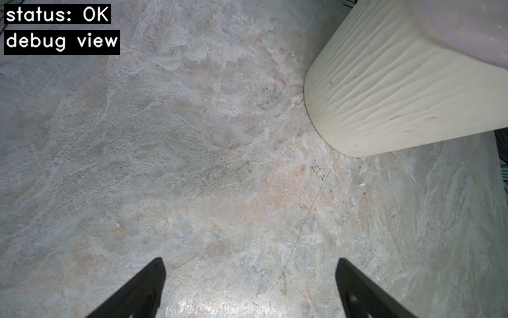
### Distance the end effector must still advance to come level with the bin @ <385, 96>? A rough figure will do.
16 centimetres ahead.

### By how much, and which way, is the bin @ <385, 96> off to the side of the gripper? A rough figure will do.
17 centimetres right, more or less.

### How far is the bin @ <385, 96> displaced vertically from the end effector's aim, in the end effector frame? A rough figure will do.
Approximately 6 centimetres up.

